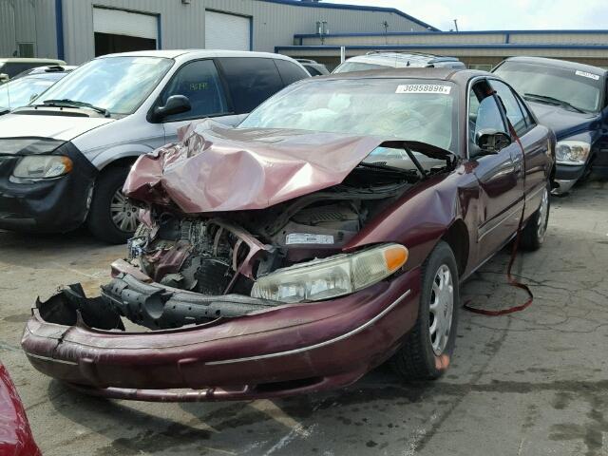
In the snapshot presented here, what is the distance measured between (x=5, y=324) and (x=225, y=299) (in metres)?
2.10

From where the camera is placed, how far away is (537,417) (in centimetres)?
317

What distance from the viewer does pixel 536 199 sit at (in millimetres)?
5559

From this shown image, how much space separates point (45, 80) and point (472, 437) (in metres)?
8.42

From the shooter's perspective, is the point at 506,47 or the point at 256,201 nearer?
the point at 256,201

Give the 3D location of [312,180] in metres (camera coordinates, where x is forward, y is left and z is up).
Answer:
(3.03, -0.04, 0.22)

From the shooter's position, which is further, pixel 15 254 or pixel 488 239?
pixel 15 254

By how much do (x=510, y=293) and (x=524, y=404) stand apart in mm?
1807

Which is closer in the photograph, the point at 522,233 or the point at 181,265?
the point at 181,265

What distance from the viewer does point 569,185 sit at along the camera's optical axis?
8750 millimetres

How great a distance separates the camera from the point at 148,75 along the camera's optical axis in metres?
6.57

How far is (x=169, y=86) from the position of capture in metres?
6.49

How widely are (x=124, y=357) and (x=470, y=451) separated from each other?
5.13 feet

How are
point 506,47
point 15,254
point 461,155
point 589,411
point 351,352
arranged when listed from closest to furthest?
point 351,352 → point 589,411 → point 461,155 → point 15,254 → point 506,47

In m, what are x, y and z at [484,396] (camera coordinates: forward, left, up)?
(3.38, -0.94, -0.87)

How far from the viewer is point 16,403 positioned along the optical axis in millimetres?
2018

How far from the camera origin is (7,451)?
1.78 metres

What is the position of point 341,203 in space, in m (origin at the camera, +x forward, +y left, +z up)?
(3.30, -0.19, 0.12)

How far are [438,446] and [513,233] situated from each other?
258cm

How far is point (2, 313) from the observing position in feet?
14.6

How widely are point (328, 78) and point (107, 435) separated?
3.06 metres

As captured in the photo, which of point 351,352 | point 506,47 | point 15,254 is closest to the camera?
point 351,352

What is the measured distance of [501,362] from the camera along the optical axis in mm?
3787
